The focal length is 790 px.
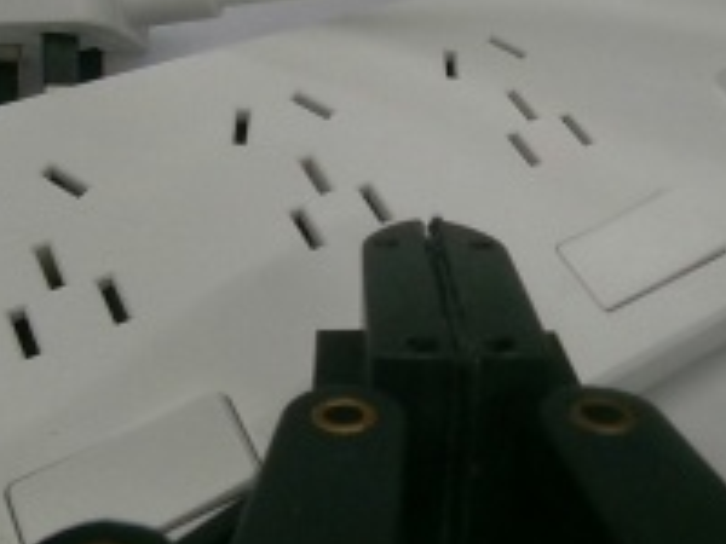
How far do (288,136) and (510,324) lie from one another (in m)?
0.065

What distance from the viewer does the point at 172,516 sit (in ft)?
0.318

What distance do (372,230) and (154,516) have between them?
54mm

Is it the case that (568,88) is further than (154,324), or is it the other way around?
(568,88)

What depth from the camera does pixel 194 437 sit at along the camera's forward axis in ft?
0.338

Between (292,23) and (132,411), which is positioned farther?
(292,23)

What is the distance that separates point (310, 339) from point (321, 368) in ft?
0.091

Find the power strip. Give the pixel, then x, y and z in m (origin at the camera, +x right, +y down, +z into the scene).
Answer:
[176, 226], at (-0.029, -0.007, 0.120)

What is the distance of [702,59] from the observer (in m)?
0.164

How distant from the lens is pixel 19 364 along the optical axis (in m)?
0.105

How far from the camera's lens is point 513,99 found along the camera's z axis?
0.151m

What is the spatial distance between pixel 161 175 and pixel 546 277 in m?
0.064

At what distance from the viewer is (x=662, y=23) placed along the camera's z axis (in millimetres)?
169

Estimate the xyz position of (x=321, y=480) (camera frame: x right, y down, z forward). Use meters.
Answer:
(-0.003, 0.017, 0.064)

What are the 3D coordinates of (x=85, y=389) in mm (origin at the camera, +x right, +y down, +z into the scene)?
(-37, 16, 104)

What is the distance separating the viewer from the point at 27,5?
0.434 ft

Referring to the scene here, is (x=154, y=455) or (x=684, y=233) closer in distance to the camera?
(x=154, y=455)

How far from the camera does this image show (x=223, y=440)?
0.104 m
